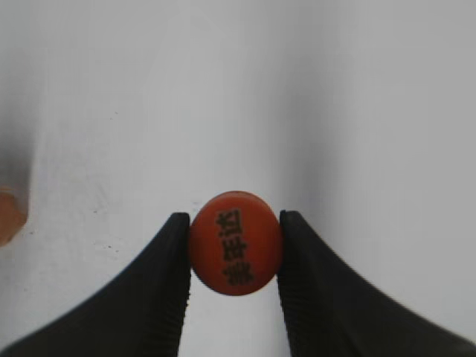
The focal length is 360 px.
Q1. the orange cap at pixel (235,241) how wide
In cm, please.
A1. 2.7 cm.

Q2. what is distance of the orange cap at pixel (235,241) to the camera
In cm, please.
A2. 10.1 cm.

